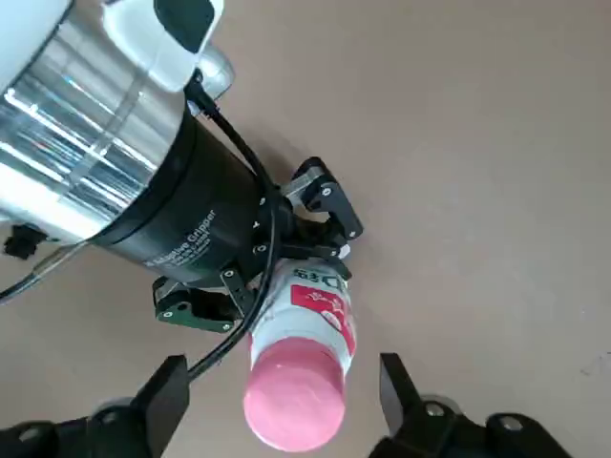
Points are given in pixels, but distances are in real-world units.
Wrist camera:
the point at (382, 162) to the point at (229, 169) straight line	185 millimeters
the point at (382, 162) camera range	324 millimeters
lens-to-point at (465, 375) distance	347 millimeters
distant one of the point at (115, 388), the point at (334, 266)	the point at (115, 388)
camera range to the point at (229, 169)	173 millimeters
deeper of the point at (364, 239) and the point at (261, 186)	the point at (364, 239)
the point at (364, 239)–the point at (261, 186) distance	159 millimeters
